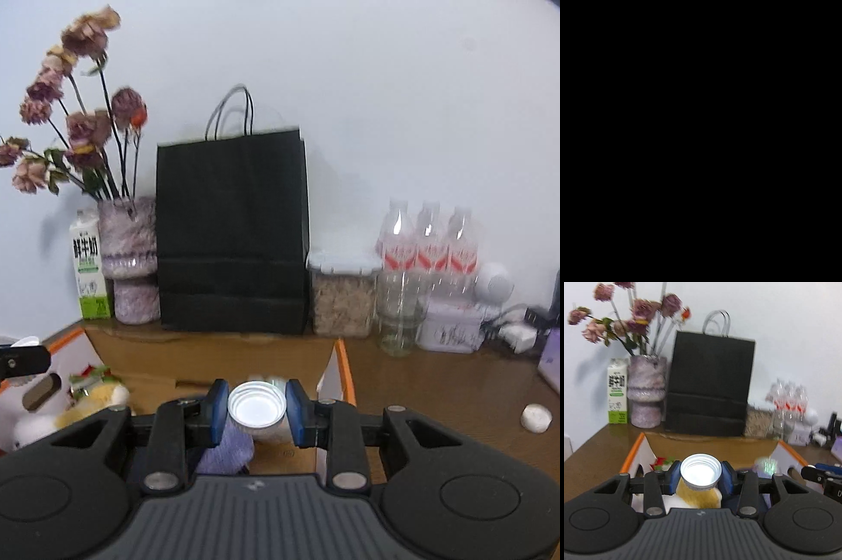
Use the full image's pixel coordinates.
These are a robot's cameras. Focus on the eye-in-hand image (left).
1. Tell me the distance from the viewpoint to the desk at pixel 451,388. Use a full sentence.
The distance between the lens and the desk at pixel 451,388 is 0.36 m.
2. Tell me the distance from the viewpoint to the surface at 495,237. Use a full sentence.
The distance between the lens and the surface at 495,237 is 0.53 m.
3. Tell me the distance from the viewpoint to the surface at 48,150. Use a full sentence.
The distance between the lens and the surface at 48,150 is 0.47 m.
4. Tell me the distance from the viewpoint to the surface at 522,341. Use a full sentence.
The distance between the lens and the surface at 522,341 is 0.43 m.
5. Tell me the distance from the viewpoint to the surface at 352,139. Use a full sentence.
The distance between the lens and the surface at 352,139 is 0.54 m.
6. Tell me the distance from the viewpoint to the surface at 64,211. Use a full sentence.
The distance between the lens and the surface at 64,211 is 0.68 m.
